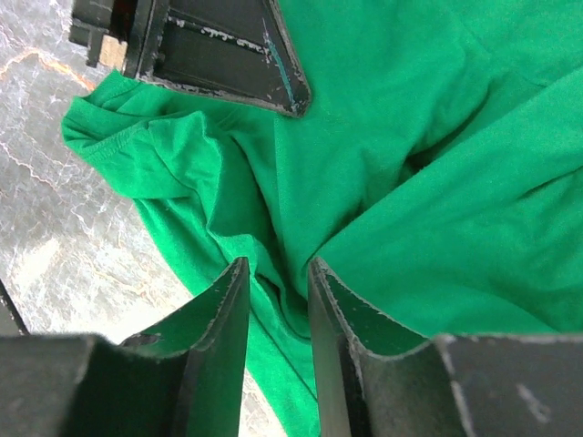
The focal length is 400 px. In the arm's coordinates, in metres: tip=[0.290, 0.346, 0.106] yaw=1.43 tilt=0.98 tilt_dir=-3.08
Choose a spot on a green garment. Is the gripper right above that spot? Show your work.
Green garment: pixel (465, 173)
Spot straight below the gripper: (321, 256)
Error right in the picture ≈ 0.075 m
Error up in the picture ≈ 0.041 m
Picture right, in the arm's axes = (cos(yaw), sin(yaw)) = (cos(1.43), sin(1.43)) = (0.140, 0.990)
Picture up, in the arm's axes = (-sin(yaw), cos(yaw)) = (-0.990, 0.140)
Move = error right × picture right + error up × picture up = 0.075 × (0.140, 0.990) + 0.041 × (-0.990, 0.140) = (-0.030, 0.080) m
Goal = tip + move = (0.290, 0.346) + (-0.030, 0.080) = (0.260, 0.426) m
Distance to move = √((-0.030)² + 0.080²) = 0.085 m
Lined up (within 0.02 m)? 0.085 ≥ 0.02, so no
